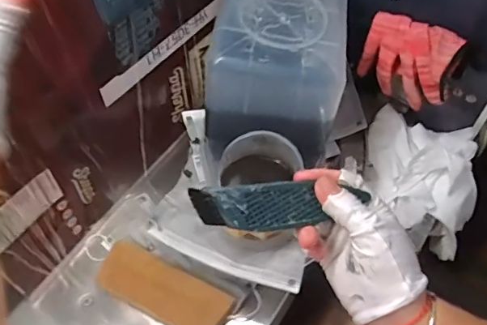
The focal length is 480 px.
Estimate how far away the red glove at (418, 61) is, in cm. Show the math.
Opposite edges: (367, 35), (453, 70)
Actual size ≈ 10.4 cm
Size in the image = √((453 - 367)² + (70 - 35)²) = 93 px
Depth = focal length · actual size / size in the image = 480 · 10.4 / 93 = 53.7 cm
